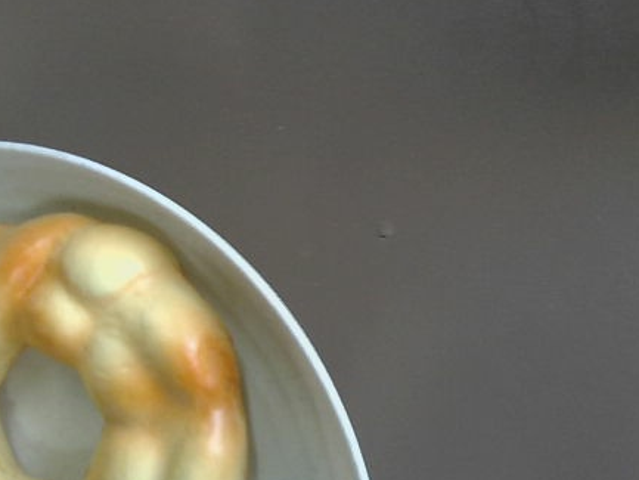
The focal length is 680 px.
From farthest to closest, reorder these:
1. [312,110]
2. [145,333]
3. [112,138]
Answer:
[112,138], [312,110], [145,333]

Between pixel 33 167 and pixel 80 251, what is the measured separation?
0.094 ft

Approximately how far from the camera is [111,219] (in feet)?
0.63

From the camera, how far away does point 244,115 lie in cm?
28.2

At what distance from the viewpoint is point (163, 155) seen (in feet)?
0.95

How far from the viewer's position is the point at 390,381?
268 millimetres

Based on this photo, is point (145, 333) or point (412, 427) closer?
point (145, 333)

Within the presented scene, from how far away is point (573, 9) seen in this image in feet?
0.83

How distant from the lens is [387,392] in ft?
0.88

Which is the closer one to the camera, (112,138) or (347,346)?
(347,346)

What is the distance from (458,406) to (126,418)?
0.13 meters

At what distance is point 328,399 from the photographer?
0.18m

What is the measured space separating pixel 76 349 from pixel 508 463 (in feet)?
0.54

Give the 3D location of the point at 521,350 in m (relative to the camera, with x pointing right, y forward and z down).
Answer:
(0.075, 0.257, 0.041)

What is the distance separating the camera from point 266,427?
0.623ft

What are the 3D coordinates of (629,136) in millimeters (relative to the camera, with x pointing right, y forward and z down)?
(113, 248, -38)

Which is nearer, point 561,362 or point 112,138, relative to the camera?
point 561,362

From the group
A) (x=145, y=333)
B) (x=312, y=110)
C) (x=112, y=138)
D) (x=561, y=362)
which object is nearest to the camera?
(x=145, y=333)

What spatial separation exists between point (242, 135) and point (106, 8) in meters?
0.09

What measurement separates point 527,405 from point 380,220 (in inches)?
3.45

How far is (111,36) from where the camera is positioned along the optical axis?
0.30m

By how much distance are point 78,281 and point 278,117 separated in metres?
0.13

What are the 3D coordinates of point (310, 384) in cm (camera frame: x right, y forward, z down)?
(-0.2, 17.9, 3.7)
